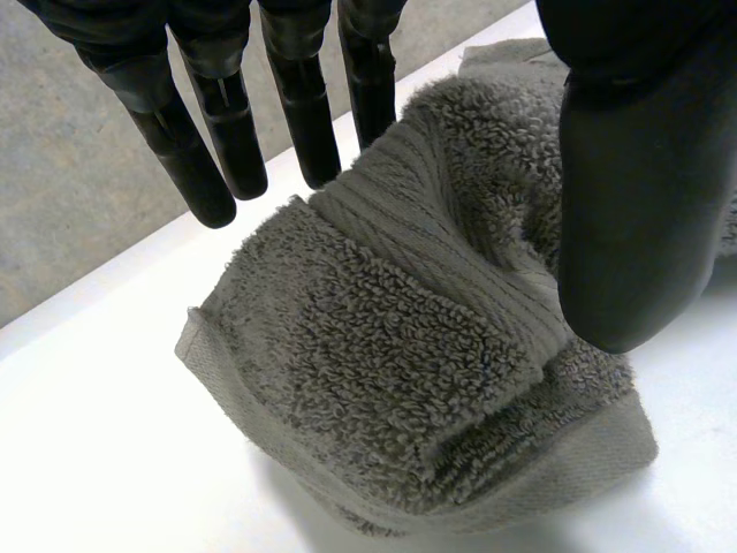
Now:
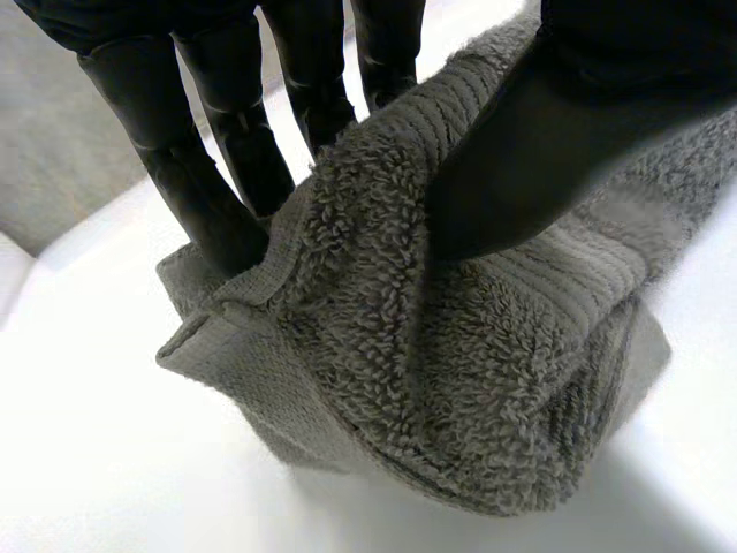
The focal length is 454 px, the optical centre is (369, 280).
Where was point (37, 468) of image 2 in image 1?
out of view
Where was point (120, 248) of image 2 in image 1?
[55, 342]
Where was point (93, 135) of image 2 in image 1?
[40, 234]
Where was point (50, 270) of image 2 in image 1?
out of view
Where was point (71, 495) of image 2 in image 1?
out of view
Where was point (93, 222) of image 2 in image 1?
[34, 316]
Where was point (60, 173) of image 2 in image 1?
[4, 270]
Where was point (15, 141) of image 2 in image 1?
out of view
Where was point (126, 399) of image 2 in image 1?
[34, 497]
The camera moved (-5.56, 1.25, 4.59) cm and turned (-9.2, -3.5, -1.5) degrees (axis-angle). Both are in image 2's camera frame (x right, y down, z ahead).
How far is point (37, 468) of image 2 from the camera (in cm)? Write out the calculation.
Same point in image 1: out of view, so can't triangulate
Estimated depth ≈ 29.8 cm
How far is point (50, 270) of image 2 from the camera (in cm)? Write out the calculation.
Same point in image 1: out of view, so can't triangulate
Estimated depth ≈ 53.8 cm
